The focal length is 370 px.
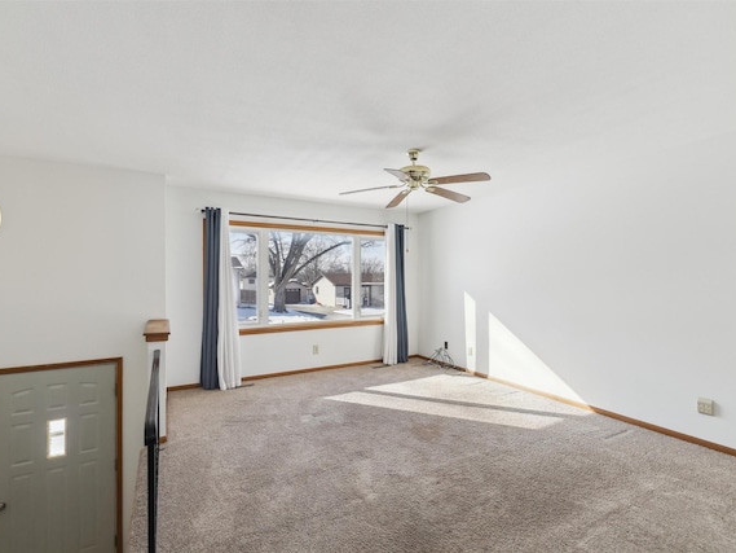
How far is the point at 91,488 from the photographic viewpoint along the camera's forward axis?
138 inches

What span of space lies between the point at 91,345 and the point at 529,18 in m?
4.30

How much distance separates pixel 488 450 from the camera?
10.2 ft

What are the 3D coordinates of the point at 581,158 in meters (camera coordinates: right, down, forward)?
(2.01, -1.11, 3.59)

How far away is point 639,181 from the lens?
139 inches

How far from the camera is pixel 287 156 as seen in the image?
3408 millimetres

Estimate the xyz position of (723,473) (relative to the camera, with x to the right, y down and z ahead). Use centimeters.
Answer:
(253, 140, 274)

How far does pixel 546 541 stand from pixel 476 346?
3.38 meters

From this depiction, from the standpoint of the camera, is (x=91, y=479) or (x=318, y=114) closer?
(x=318, y=114)

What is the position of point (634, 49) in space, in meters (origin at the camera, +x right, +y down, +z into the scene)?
(1.32, -1.13, 1.89)

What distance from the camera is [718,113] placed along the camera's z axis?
2.68 meters

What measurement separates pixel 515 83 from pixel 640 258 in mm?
2350

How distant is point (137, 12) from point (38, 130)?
1.91 m

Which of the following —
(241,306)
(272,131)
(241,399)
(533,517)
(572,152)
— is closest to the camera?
(533,517)

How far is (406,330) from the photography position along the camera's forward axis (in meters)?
6.14

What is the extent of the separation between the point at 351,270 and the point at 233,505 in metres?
4.05

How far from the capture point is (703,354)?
10.4 ft

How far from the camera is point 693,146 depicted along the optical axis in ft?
10.5

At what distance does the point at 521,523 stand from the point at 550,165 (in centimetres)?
314

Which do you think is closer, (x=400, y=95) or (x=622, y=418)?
(x=400, y=95)

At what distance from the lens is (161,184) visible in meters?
3.91

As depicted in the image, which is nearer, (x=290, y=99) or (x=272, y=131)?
(x=290, y=99)

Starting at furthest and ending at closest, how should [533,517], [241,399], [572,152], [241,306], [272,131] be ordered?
1. [241,306]
2. [241,399]
3. [572,152]
4. [272,131]
5. [533,517]
